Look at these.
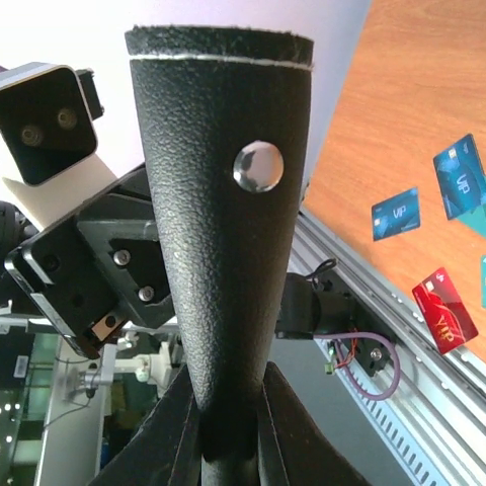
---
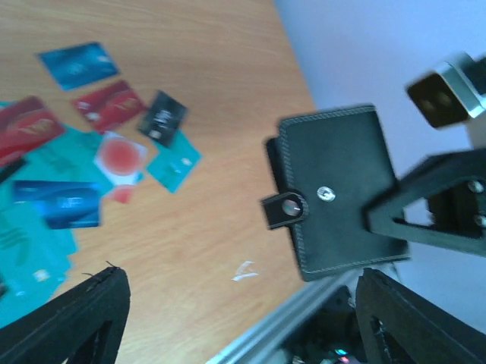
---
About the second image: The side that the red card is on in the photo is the left.
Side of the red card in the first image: right.
